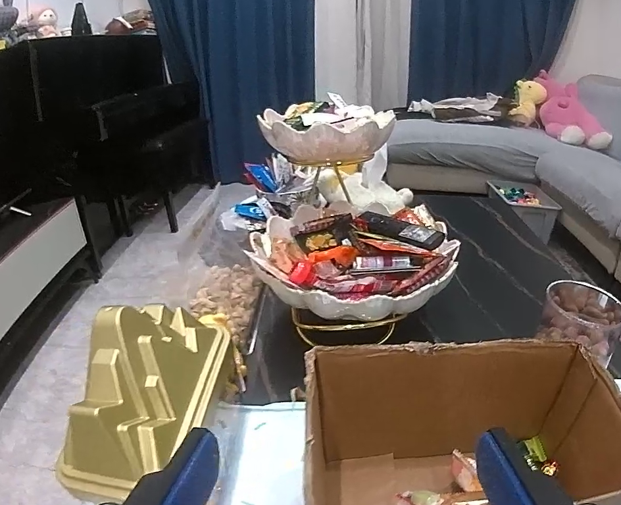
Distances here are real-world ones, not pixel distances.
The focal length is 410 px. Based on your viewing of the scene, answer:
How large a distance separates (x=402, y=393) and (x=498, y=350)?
0.09 meters

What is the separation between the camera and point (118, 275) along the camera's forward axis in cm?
164.4

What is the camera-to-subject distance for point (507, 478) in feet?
0.27

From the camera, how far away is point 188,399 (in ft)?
1.02

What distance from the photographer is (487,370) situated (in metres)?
0.30

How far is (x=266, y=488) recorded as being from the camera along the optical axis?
1.109ft

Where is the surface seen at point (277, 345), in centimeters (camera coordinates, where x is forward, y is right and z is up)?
(54.3, -4.6, -12.6)

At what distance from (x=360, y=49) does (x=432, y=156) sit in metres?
0.99

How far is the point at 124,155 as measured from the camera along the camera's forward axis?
172.4 cm

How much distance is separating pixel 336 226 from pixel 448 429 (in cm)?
34.6

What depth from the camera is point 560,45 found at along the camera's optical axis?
219.4cm

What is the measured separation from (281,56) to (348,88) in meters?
0.46

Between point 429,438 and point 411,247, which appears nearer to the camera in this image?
point 429,438

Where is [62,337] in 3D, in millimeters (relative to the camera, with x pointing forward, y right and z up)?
(1277, -930, -268)

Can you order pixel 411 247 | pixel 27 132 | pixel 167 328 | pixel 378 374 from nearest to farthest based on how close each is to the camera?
pixel 378 374 → pixel 167 328 → pixel 411 247 → pixel 27 132

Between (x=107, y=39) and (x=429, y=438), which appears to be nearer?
(x=429, y=438)

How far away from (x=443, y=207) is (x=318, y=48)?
1.77 m

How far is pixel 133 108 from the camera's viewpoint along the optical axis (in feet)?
5.45

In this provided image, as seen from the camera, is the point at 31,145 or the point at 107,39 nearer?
the point at 31,145

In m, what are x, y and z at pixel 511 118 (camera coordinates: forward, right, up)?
(2.066, 1.130, 0.826)

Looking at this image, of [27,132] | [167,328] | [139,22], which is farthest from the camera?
[139,22]

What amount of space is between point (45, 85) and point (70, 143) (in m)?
0.33

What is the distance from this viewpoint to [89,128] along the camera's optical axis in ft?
4.56
